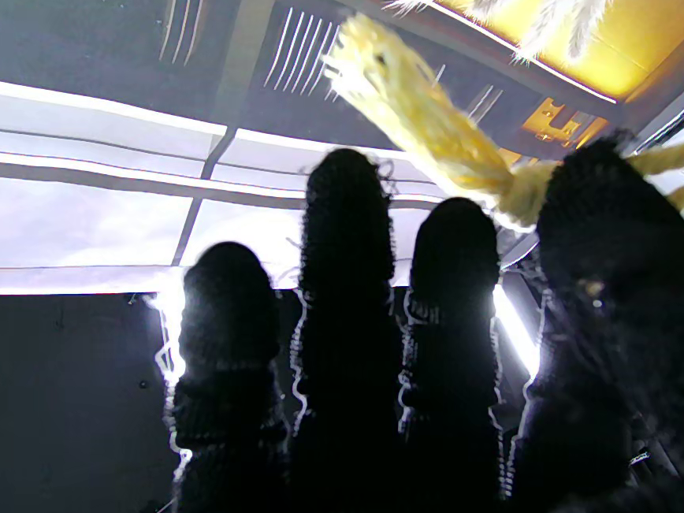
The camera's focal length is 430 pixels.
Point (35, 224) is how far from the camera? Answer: Its depth is about 52.5 cm.
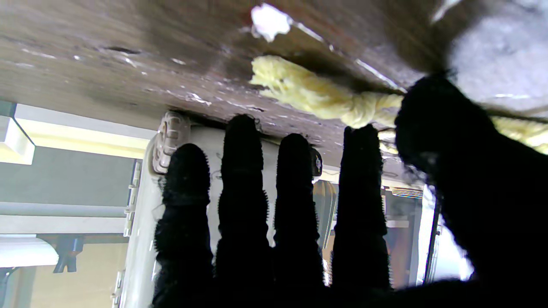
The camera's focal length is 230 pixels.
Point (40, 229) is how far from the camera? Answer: Its depth is about 38.1 cm.
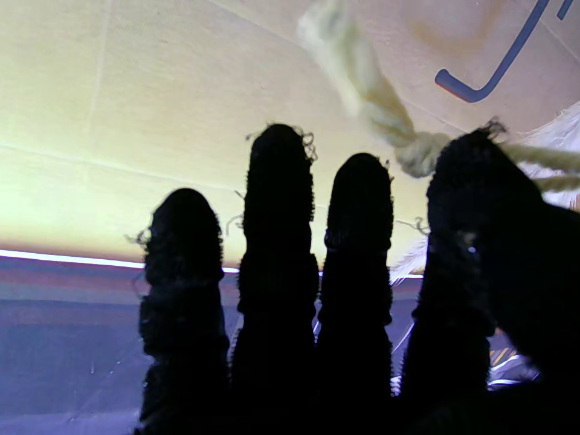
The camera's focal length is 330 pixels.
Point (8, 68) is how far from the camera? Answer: Its depth is about 16.0 cm.
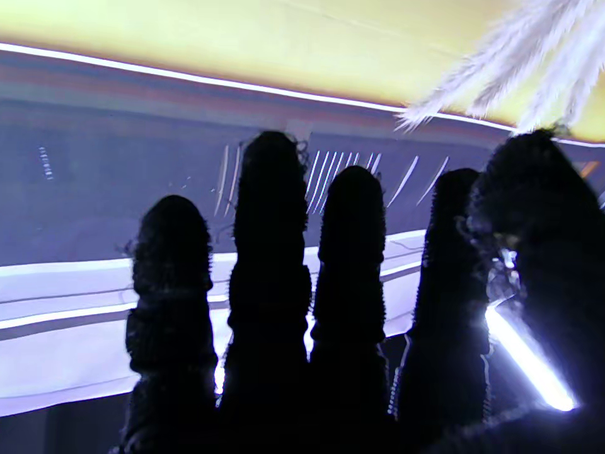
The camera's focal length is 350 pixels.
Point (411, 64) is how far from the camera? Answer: Its depth is about 34.6 cm.
